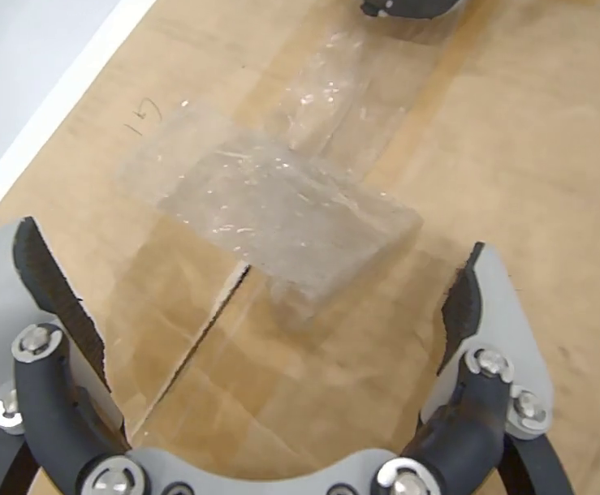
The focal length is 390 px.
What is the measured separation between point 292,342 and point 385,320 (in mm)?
30

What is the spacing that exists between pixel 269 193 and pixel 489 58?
0.309 feet

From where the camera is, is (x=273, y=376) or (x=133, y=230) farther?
(x=133, y=230)

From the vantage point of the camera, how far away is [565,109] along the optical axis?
132mm

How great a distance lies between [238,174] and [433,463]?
11.4 centimetres

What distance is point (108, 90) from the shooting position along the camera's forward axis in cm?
17.6

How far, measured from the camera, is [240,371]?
12.7 centimetres

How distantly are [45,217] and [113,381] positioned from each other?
3.18 inches

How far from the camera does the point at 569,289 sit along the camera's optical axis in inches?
4.59

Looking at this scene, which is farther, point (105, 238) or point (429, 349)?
point (105, 238)

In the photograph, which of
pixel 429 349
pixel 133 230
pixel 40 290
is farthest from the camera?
pixel 133 230

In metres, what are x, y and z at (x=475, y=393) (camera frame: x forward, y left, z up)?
(0.083, -0.036, -0.030)

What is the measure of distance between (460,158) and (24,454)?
14.5 centimetres

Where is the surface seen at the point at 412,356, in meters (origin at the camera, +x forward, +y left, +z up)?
(0.121, -0.033, -0.032)

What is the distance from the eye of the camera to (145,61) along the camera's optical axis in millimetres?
178

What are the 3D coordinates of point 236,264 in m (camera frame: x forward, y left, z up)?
(0.138, 0.023, -0.006)

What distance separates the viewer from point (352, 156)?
0.14 m

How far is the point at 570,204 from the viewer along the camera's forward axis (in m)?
0.12

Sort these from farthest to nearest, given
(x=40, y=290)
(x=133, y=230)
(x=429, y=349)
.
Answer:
(x=133, y=230)
(x=429, y=349)
(x=40, y=290)

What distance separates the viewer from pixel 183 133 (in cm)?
16.1

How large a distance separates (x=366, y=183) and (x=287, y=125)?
1.61 inches

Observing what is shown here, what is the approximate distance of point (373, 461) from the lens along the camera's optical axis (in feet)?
0.21
